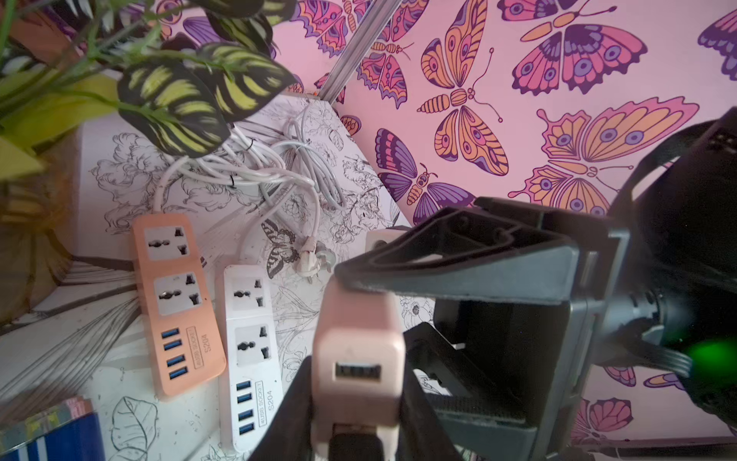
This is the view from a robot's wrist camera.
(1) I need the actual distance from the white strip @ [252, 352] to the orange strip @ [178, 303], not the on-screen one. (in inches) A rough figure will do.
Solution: roughly 3 inches
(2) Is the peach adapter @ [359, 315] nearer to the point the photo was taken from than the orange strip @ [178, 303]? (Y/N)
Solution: Y
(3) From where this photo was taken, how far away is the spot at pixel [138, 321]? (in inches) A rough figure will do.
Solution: roughly 9 inches
